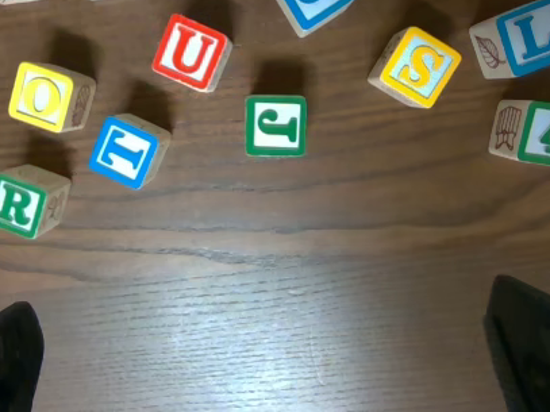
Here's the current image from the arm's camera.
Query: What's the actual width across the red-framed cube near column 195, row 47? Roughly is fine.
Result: Looks like 3 cm.
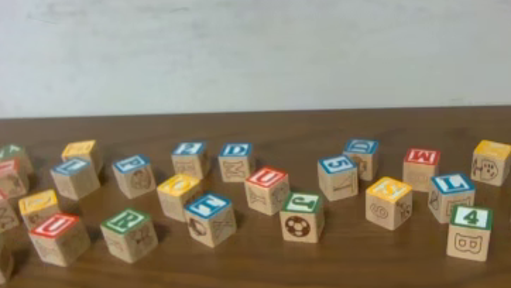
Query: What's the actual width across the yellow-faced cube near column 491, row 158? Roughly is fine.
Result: Looks like 3 cm.
